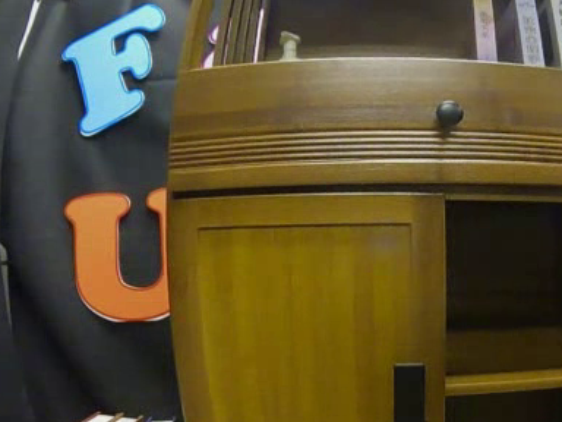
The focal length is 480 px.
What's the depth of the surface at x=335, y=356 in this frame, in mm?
The camera is separated from the surface at x=335, y=356 by 416 millimeters.
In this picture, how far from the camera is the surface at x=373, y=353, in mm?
The surface at x=373, y=353 is at a depth of 410 millimeters.
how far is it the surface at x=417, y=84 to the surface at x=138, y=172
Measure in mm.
The estimated distance from the surface at x=138, y=172 to the surface at x=417, y=84 is 653 millimeters.
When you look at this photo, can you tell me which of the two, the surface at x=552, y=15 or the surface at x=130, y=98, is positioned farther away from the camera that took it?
Depth comparison of the surface at x=552, y=15 and the surface at x=130, y=98: the farther is the surface at x=130, y=98.
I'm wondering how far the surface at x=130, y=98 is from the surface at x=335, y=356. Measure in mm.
In the real scene, the surface at x=335, y=356 and the surface at x=130, y=98 are separated by 790 millimeters, point to point.
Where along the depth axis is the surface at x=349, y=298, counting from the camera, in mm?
The estimated depth of the surface at x=349, y=298 from the camera is 420 millimeters.
